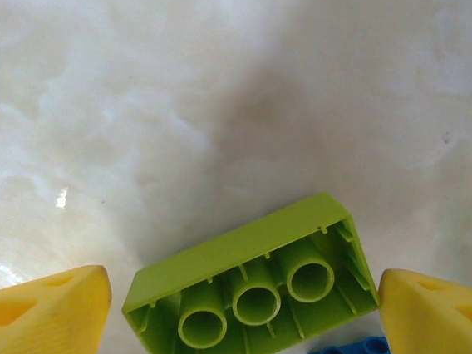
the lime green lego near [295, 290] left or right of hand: right
